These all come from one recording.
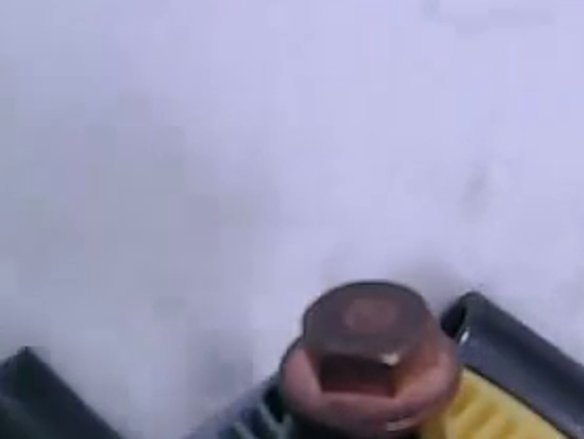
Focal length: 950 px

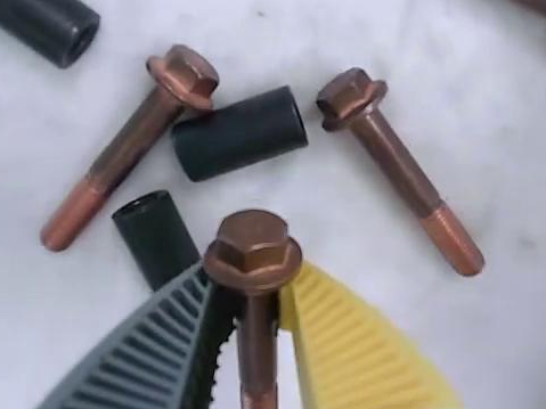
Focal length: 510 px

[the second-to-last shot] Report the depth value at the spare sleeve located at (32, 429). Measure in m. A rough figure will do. around 0.16 m
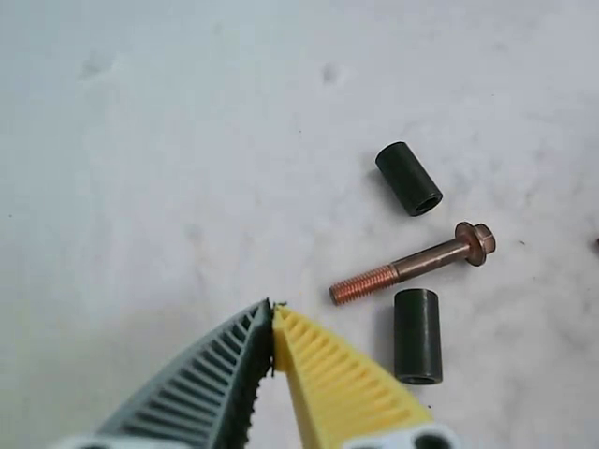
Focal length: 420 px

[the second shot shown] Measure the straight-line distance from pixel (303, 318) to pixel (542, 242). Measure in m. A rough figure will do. around 0.10 m
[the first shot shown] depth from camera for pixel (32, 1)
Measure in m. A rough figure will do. around 0.16 m
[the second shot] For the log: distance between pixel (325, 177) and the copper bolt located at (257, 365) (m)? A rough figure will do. around 0.06 m
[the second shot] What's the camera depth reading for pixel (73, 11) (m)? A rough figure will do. around 0.14 m
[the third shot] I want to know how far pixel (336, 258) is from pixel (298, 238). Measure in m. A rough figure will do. around 0.02 m
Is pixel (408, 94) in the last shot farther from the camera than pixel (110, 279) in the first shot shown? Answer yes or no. yes
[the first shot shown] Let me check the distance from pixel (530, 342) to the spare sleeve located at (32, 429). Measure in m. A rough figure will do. around 0.08 m
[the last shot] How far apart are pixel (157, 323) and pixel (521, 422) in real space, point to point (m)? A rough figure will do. around 0.15 m
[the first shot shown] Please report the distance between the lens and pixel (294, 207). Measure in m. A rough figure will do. around 0.16 m
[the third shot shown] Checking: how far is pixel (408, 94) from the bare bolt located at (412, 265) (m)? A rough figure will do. around 0.11 m
